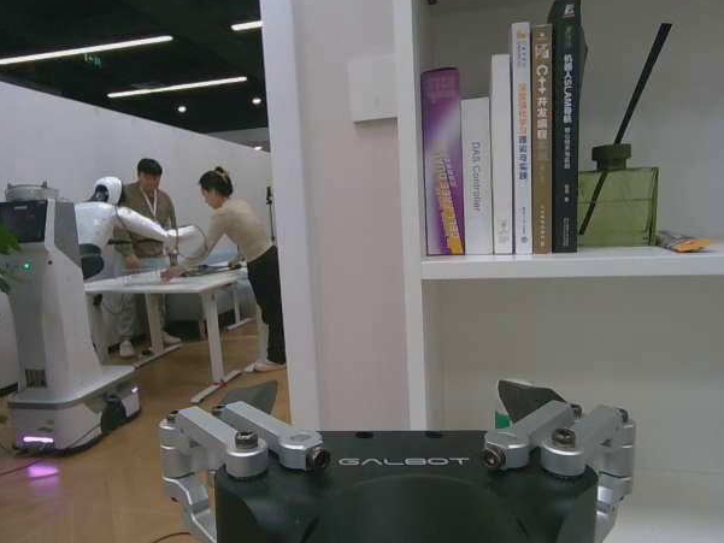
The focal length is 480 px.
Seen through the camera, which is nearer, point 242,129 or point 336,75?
point 336,75

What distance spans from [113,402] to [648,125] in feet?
8.916

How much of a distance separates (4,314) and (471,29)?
3.637 m

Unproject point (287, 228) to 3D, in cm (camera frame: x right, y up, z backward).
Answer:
(-12.2, 7.1, -78.0)

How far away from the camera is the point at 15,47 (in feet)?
19.609

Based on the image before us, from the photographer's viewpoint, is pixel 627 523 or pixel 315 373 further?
pixel 315 373

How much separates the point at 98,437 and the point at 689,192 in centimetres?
274.6

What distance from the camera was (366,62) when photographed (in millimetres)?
717

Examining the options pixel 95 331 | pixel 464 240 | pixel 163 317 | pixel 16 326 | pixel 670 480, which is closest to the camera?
pixel 464 240

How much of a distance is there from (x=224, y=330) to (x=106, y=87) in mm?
3645

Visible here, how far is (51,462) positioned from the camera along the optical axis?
2.302 m

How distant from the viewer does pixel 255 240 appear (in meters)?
3.023

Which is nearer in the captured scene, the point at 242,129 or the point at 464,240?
the point at 464,240

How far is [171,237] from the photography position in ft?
9.107

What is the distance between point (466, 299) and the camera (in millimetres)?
728

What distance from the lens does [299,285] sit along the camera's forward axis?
788 millimetres

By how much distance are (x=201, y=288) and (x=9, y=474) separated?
49.56 inches

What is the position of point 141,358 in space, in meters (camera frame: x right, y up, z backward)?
(-1.791, -0.705, -3.839)

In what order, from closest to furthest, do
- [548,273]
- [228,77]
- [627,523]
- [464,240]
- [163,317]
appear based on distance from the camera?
1. [548,273]
2. [464,240]
3. [627,523]
4. [163,317]
5. [228,77]

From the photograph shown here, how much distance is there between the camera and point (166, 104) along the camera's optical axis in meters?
6.237

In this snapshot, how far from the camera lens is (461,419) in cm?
75.4

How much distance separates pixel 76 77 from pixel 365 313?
257.31 inches

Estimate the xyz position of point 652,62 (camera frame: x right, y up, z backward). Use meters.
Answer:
(0.329, 0.238, -0.538)
